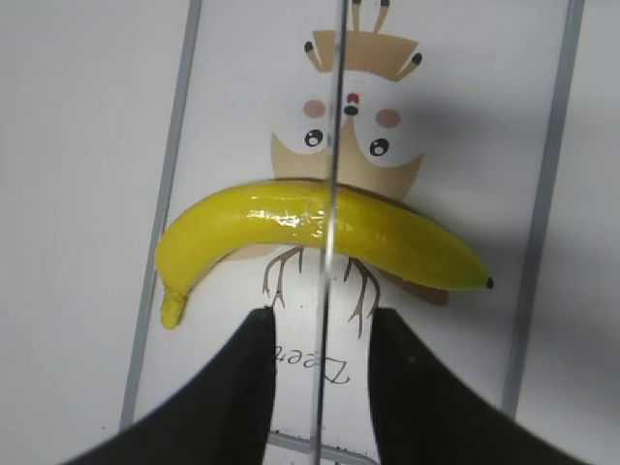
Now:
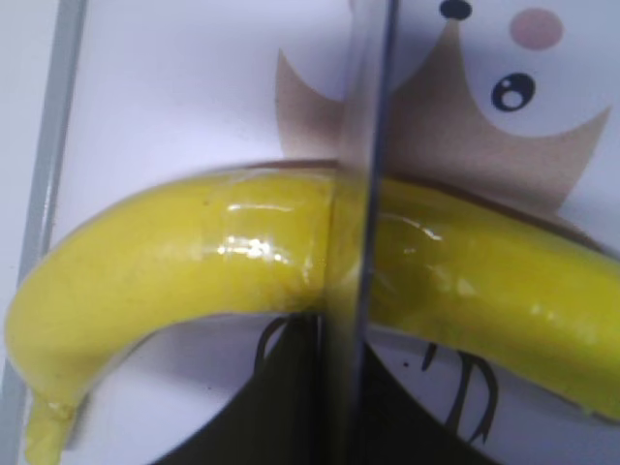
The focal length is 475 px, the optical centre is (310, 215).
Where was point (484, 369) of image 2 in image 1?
[373, 280]
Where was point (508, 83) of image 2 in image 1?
[376, 143]
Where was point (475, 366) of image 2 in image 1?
[368, 278]
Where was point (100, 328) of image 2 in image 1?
[196, 250]
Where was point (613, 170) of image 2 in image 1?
[428, 181]
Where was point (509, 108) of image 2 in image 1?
[377, 154]
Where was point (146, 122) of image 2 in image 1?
[214, 166]
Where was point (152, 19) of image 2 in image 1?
[217, 121]
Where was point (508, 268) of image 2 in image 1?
[357, 219]
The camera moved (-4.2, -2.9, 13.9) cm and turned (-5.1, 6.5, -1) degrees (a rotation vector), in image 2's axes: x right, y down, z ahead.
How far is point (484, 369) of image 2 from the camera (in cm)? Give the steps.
Match in image 1: (373, 280)
Lens distortion: small
Without the rotation = (373, 280) rotated by (5.1, -6.5, 1) degrees = (318, 238)
Parallax in x = 318 − 484 = -166 px
Pixels from centre = 318 − 310 = 8 px
Depth = (focal length × move right − pixels from centre × move ahead) ÷ parallax = (475 × (-4.2) − 8 × 13.9) ÷ (-166) = (-1995 − 111.2) ÷ (-166) = -2106.2 ÷ (-166) = 12.7 cm
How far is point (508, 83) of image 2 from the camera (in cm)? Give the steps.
Match in image 1: (376, 143)
Lens distortion: small
Without the rotation = (376, 143) rotated by (5.1, -6.5, 1) degrees = (324, 101)
Parallax in x = 324 − 508 = -184 px
Pixels from centre = 324 − 310 = 14 px
Depth = (focal length × move right − pixels from centre × move ahead) ÷ parallax = (475 × (-4.2) − 14 × 13.9) ÷ (-184) = (-1995 − 194.6) ÷ (-184) = -2189.6 ÷ (-184) = 11.9 cm
